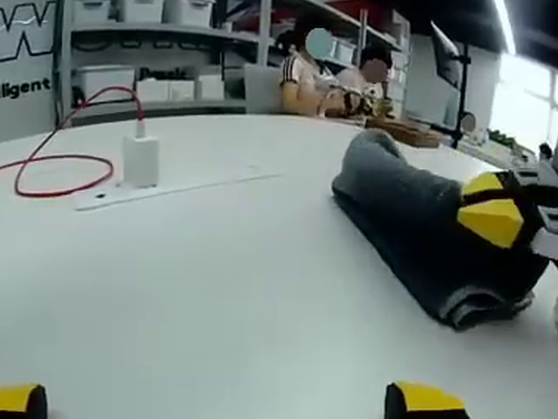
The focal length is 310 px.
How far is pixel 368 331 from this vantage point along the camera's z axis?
17.8cm

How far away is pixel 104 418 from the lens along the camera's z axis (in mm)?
94

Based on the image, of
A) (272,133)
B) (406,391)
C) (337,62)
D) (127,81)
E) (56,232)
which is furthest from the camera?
(337,62)

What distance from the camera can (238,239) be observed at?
0.26m

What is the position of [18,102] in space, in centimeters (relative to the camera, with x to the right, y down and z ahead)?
(-181.9, -88.8, 160.7)

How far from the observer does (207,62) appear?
8.918 feet

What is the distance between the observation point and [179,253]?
224 millimetres

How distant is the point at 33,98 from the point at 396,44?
442.3 centimetres

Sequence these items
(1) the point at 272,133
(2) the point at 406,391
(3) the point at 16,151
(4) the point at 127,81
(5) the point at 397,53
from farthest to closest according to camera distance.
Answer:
(5) the point at 397,53
(4) the point at 127,81
(1) the point at 272,133
(3) the point at 16,151
(2) the point at 406,391

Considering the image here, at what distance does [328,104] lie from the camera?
1.42 meters

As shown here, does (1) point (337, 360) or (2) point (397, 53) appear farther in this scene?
(2) point (397, 53)

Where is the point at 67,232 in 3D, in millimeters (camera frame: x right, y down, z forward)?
(-181, 15, 225)

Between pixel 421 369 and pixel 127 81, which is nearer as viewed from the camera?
pixel 421 369

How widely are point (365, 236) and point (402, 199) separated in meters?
0.07

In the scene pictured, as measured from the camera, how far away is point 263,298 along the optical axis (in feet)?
0.63

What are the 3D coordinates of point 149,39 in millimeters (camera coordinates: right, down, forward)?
(-1000, -1504, 2231)

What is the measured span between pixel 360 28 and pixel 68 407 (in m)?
3.97

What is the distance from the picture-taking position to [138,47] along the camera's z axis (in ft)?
7.17

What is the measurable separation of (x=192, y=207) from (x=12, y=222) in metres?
0.19

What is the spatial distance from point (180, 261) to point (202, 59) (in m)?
2.93

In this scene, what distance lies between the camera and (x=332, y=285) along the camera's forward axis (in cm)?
21.8

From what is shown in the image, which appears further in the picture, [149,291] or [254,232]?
[254,232]

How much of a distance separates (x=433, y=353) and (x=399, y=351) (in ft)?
0.09
